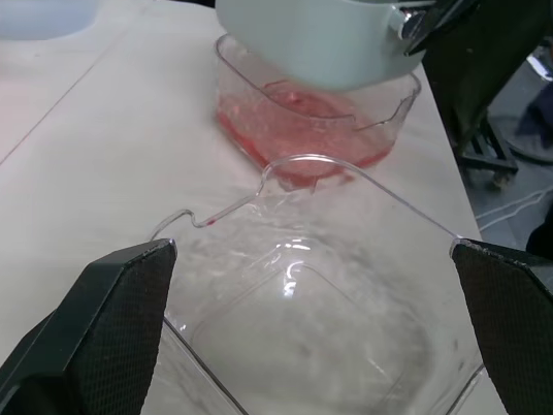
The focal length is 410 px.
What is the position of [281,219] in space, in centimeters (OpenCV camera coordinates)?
(0.4, 0.9, 31.0)

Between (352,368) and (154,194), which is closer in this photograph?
(352,368)

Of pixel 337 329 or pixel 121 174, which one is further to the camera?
pixel 121 174

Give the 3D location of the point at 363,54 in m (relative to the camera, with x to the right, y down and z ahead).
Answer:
(0.056, -0.099, 0.266)

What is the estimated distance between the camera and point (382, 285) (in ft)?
0.919

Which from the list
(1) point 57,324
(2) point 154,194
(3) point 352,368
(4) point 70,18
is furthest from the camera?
(4) point 70,18

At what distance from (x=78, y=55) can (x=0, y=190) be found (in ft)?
0.711

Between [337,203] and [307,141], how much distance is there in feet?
0.192

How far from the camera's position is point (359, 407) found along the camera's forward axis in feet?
0.713

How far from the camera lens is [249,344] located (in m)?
0.235

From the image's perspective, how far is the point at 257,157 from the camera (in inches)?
13.52

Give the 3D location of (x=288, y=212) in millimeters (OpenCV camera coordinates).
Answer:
(9, 4, 317)

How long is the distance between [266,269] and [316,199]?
8.4cm

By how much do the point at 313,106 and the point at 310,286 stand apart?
0.208 m

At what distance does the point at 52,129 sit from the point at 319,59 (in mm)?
240

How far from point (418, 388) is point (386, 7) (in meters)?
0.222

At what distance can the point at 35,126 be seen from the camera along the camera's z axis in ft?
1.162

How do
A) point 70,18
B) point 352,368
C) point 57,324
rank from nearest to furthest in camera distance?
point 57,324
point 352,368
point 70,18

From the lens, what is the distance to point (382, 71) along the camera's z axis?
0.286 meters

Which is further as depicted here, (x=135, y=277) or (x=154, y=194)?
(x=154, y=194)

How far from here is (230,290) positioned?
0.845 ft

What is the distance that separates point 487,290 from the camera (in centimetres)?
8.4

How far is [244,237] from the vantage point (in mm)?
286
